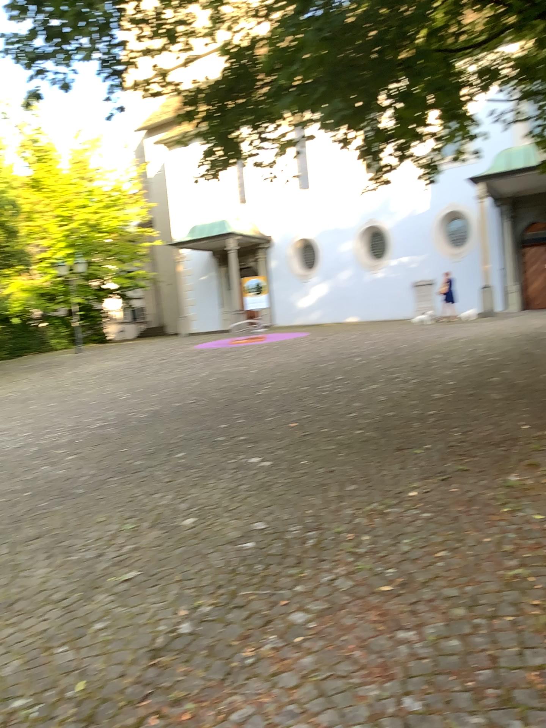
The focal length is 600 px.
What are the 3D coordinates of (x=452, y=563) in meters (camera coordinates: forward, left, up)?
(2.82, -0.84, -0.97)

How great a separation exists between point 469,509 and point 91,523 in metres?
2.47

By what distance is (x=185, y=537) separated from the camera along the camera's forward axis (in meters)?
3.62

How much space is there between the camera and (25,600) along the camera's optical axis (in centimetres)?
309

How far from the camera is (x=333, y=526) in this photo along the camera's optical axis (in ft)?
11.5

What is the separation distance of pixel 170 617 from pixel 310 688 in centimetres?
83

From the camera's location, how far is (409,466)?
4.53 metres

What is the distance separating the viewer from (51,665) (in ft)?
7.99

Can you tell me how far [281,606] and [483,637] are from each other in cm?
86

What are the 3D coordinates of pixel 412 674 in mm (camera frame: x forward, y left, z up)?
(2072, -482, -1090)

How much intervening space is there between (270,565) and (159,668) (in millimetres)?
884

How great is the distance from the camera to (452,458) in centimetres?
461

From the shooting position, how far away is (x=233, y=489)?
177 inches

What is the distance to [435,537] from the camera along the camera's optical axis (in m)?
3.14

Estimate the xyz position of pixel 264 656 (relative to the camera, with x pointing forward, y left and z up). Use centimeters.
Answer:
(229, 3, -114)

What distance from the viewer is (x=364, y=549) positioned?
10.2 ft
